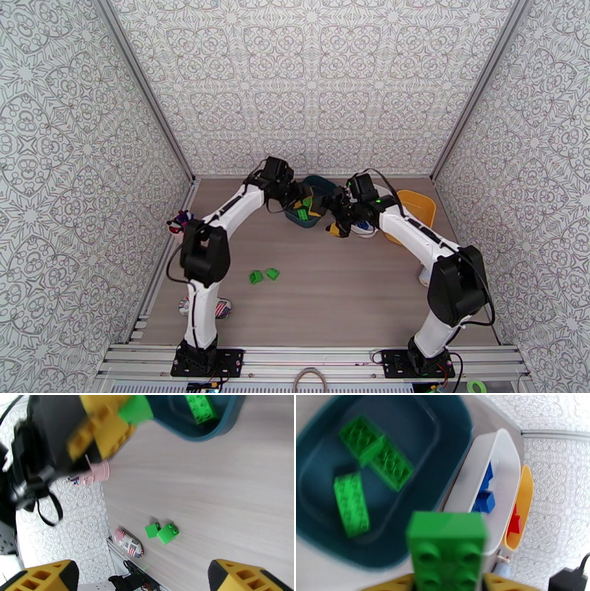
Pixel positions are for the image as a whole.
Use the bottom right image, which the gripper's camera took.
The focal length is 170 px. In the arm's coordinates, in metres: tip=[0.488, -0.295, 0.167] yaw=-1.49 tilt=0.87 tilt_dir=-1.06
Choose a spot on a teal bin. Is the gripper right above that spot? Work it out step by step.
Teal bin: pixel (372, 560)
Spot straight below the gripper: (447, 584)
Error right in the picture ≈ -0.005 m
Error up in the picture ≈ -0.023 m, after correcting for the viewing angle (in raw pixels, the point is above the landing spot)
Picture right, in the arm's axes = (cos(yaw), sin(yaw)) = (cos(-1.49), sin(-1.49)) = (0.081, -0.997)
Picture up, in the arm's axes = (-sin(yaw), cos(yaw)) = (0.997, 0.081)
Move = error right × picture right + error up × picture up = -0.005 × (0.081, -0.997) + (-0.023) × (0.997, 0.081) = (-0.023, 0.003) m
New position = tip + move = (0.488, -0.295) + (-0.023, 0.003) = (0.465, -0.292) m
Distance to move = √((-0.023)² + 0.003²) = 0.023 m
Lined up (within 0.02 m)? 0.023 ≥ 0.02, so no
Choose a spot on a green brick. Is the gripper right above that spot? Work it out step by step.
Green brick: pixel (447, 552)
Spot straight below the gripper: (447, 584)
Error right in the picture ≈ -0.017 m
Error up in the picture ≈ 0.034 m
Picture right, in the arm's axes = (cos(yaw), sin(yaw)) = (cos(-1.49), sin(-1.49)) = (0.081, -0.997)
Picture up, in the arm's axes = (-sin(yaw), cos(yaw)) = (0.997, 0.081)
Move = error right × picture right + error up × picture up = -0.017 × (0.081, -0.997) + 0.034 × (0.997, 0.081) = (0.033, 0.020) m
New position = tip + move = (0.488, -0.295) + (0.033, 0.020) = (0.521, -0.275) m
Distance to move = √(0.033² + 0.020²) = 0.039 m
Lined up (within 0.02 m)? 0.039 ≥ 0.02, so no
